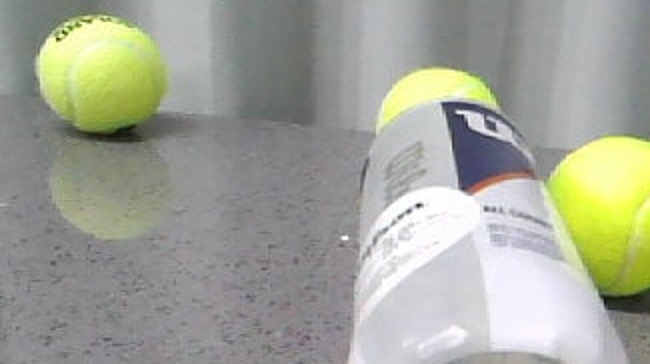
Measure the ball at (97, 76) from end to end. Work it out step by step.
Actual size ≈ 6.6 cm
Opposite edges: (59, 115), (142, 32)
Size in pixels = √((142 - 59)² + (115 - 32)²) = 117 px
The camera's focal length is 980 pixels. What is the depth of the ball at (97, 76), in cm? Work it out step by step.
Depth = focal length × actual size / size in pixels = 980 × 6.6 / 117 = 55.3 cm
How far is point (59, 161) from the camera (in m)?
0.518
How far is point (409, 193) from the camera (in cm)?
30.8
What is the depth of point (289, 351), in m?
0.343
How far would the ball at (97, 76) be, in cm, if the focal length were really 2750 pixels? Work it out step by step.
Depth = focal length × actual size / size in pixels = 2750 × 6.6 / 117 = 155.1 cm
